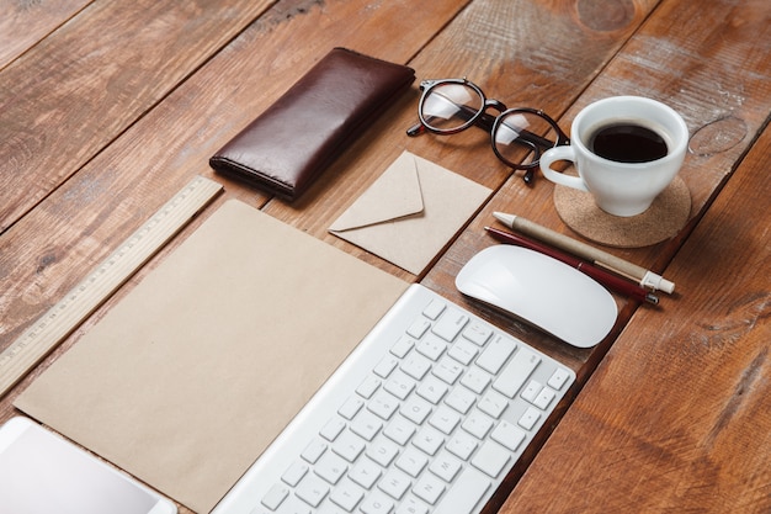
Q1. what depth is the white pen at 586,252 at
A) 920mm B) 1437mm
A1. A) 920mm

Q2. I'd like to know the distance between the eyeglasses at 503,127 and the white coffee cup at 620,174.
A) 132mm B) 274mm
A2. A) 132mm

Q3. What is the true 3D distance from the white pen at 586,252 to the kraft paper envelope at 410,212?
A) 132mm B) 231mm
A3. A) 132mm

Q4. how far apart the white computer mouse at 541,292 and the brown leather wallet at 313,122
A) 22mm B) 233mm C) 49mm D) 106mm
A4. B) 233mm

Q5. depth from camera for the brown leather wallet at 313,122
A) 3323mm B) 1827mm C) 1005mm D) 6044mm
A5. C) 1005mm

